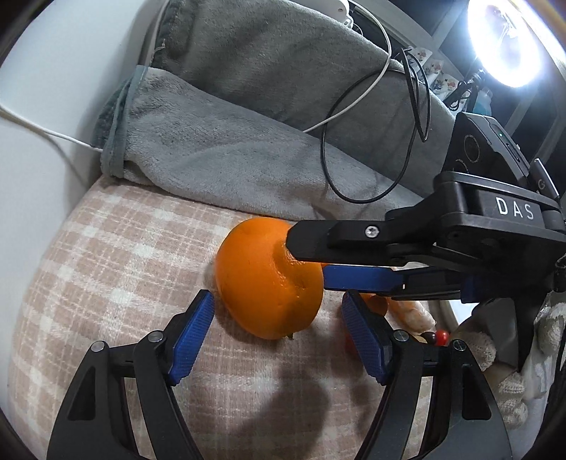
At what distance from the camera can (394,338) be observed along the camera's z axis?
0.071 metres

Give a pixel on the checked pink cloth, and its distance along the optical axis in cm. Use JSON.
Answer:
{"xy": [117, 269], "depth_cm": 11.4}

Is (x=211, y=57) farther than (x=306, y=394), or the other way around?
(x=211, y=57)

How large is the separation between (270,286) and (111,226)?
0.423 feet

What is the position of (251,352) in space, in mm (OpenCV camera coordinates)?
(-17, 73, 122)

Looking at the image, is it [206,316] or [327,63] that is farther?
[327,63]

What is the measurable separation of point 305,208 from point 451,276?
0.488 feet

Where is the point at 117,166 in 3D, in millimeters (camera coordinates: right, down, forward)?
(-132, -56, 135)

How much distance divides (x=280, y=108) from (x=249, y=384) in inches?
9.27

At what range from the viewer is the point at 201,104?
6.37 inches

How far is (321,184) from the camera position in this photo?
203 millimetres

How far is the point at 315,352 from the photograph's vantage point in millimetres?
140

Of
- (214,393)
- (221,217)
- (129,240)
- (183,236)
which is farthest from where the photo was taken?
(221,217)

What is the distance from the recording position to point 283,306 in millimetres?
106

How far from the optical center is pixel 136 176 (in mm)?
151

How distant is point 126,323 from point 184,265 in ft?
0.190

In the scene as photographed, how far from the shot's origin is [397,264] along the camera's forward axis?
7.9cm

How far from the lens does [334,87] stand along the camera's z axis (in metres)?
0.174
